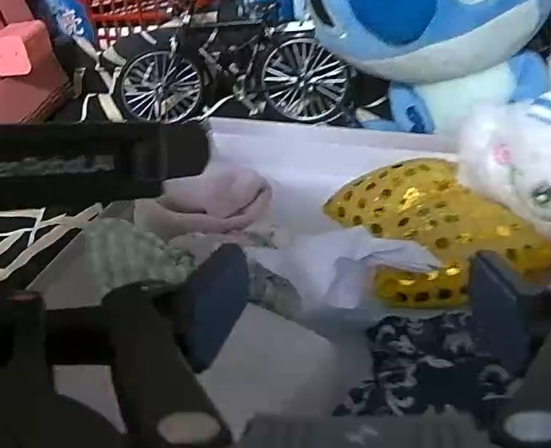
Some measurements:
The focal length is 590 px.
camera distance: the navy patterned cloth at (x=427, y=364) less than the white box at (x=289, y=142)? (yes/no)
yes
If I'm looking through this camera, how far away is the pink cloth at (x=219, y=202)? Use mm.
279
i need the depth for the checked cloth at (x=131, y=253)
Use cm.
23.1
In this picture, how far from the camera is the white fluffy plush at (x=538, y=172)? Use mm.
229
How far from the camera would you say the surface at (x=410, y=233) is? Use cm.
23.2
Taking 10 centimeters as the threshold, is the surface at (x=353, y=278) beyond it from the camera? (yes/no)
yes
